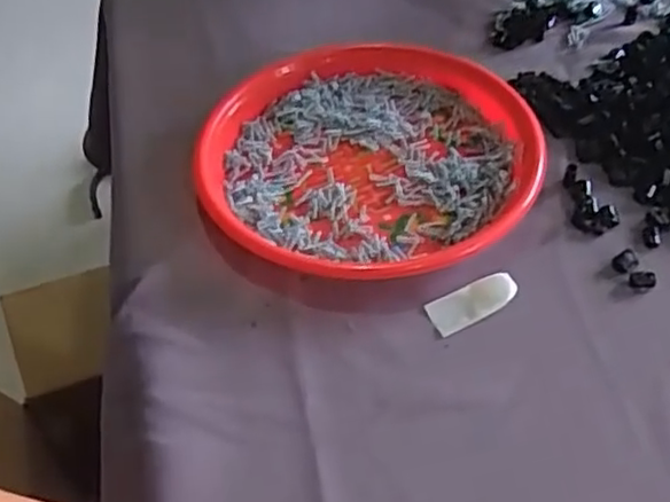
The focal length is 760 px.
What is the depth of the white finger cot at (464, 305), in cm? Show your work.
Edge pixels: (430, 323), (516, 283)
True size ≈ 5.8 cm
Size in pixels = √((516 - 430)² + (323 - 283)²) = 95 px
Depth = focal length × true size / size in pixels = 760 × 5.8 / 95 = 46.4 cm
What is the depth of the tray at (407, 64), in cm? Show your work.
Edge pixels: (192, 159), (548, 159)
True size ≈ 25.8 cm
Size in pixels = 548 - 192 = 356 px
Depth = focal length × true size / size in pixels = 760 × 25.8 / 356 = 55.1 cm
